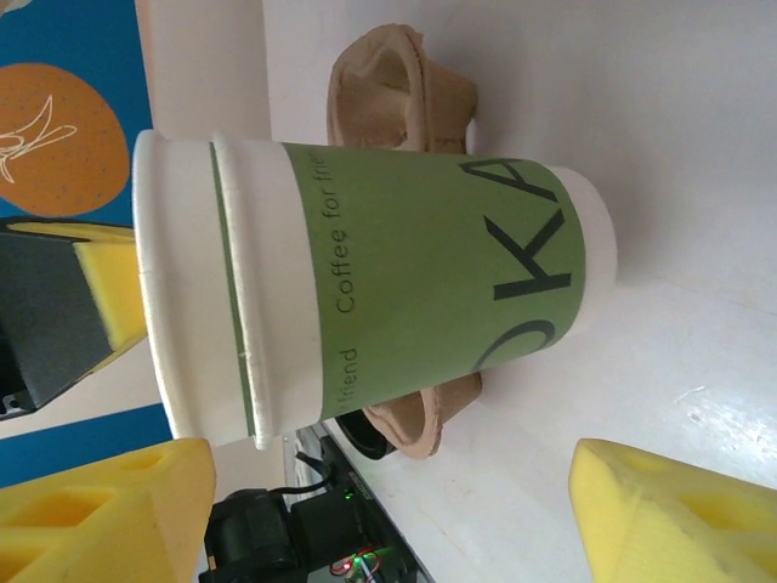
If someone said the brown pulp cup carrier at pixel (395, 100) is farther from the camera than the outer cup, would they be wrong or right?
right
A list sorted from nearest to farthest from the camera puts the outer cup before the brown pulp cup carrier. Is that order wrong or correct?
correct
